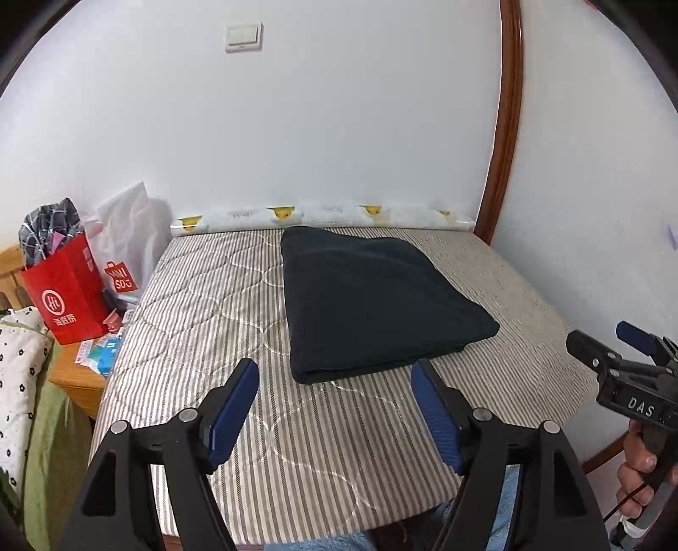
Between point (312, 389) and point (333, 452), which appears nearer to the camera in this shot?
point (333, 452)

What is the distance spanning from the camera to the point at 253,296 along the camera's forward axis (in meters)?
0.429

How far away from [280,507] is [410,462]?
0.142 metres

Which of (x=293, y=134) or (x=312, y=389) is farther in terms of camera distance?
(x=293, y=134)

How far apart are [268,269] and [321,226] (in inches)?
8.73

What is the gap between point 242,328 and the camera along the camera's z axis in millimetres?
369

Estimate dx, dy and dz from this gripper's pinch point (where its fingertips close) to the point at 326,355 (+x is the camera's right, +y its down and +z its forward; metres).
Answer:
(-0.010, 0.035, 0.153)

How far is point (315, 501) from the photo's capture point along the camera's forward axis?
190 millimetres

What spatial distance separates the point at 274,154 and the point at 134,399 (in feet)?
1.966

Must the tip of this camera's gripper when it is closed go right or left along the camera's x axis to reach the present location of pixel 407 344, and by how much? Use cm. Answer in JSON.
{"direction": "right", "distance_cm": 8.6}

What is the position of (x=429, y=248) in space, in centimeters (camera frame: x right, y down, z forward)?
(24.3, -11.6, 63.1)

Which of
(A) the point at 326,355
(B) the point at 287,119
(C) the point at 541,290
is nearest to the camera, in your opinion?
(A) the point at 326,355

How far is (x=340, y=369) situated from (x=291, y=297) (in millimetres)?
129

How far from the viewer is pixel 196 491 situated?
0.141 feet

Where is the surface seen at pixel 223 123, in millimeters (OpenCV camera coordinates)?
(-273, -413, 494)

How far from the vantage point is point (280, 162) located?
0.594 m

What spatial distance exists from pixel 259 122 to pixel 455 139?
561 mm

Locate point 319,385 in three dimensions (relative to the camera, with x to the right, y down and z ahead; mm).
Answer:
(-19, 112, 301)

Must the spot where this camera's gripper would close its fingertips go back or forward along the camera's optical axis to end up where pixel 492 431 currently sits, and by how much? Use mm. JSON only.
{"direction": "back", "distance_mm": 68}

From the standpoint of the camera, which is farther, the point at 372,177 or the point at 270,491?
the point at 372,177

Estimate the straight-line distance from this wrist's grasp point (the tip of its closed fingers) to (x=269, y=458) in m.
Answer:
0.177

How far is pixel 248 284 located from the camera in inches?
17.86

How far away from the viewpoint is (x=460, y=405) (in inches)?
3.01

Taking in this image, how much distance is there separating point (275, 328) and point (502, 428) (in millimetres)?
343

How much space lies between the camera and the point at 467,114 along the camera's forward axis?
1.892 ft

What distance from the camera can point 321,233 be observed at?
1.694ft

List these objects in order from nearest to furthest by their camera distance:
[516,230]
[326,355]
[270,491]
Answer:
[270,491] → [326,355] → [516,230]
